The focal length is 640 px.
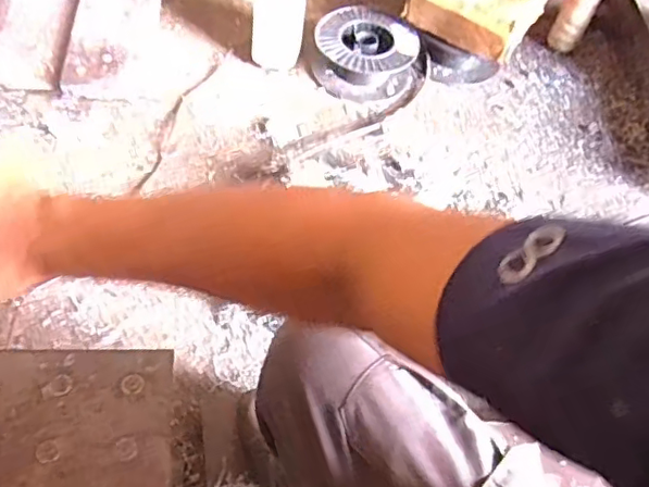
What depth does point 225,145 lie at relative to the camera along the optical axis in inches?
61.71

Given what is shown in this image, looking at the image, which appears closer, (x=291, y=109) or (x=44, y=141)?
(x=44, y=141)

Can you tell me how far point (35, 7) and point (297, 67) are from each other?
0.722m

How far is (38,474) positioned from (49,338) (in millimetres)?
580

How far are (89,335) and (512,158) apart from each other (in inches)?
43.36

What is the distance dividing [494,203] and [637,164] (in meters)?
0.442

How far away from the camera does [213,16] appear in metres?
1.904

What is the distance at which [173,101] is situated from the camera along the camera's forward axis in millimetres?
1611

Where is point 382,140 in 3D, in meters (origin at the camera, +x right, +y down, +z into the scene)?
(0.142, -0.257, 1.612)

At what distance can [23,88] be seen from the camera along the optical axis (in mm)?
1539

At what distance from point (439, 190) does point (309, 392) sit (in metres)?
1.057

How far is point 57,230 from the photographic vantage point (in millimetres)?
409

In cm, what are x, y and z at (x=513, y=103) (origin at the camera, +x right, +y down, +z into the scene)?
(51.4, -38.2, 178.3)

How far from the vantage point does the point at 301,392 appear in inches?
20.31

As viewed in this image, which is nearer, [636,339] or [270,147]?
[636,339]

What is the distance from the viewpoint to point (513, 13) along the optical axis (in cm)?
155.3

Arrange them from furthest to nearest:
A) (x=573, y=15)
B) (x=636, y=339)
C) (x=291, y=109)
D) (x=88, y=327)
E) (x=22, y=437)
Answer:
(x=573, y=15) > (x=291, y=109) > (x=88, y=327) > (x=22, y=437) > (x=636, y=339)

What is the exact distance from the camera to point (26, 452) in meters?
0.666

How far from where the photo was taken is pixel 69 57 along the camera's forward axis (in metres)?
1.542

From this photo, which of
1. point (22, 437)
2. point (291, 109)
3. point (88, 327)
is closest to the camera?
point (22, 437)

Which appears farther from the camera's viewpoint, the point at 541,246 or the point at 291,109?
the point at 291,109

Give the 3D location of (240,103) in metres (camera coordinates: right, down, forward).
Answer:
(-0.219, -0.362, 1.650)

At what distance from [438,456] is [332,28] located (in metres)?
1.429
